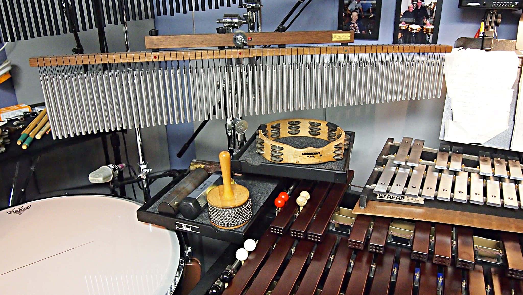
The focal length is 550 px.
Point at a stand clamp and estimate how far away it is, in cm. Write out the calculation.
Location: (490, 28)
Edges: (486, 49), (494, 9)
Span in pixels = √((494 − 486)² + (49 − 9)²) = 41 px
Actual span ≈ 9.4 cm
Depth = focal length × actual span ÷ span in pixels = 550 × 9.4 ÷ 41 = 126.1 cm
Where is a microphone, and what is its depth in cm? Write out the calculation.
Location: (105, 173)
Edges: (89, 180), (126, 165)
Span in pixels = √((126 − 89)² + (180 − 165)²) = 40 px
Actual span ≈ 9.0 cm
Depth = focal length × actual span ÷ span in pixels = 550 × 9.0 ÷ 40 = 123.8 cm
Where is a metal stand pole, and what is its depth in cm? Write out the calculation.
Location: (139, 140)
Edges: (125, 20), (147, 199)
Span in pixels = √((147 − 125)² + (199 − 20)²) = 180 px
Actual span ≈ 41.9 cm
Depth = focal length × actual span ÷ span in pixels = 550 × 41.9 ÷ 180 = 128.0 cm
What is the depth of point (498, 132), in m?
1.22
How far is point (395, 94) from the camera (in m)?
1.21
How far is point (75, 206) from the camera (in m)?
1.17
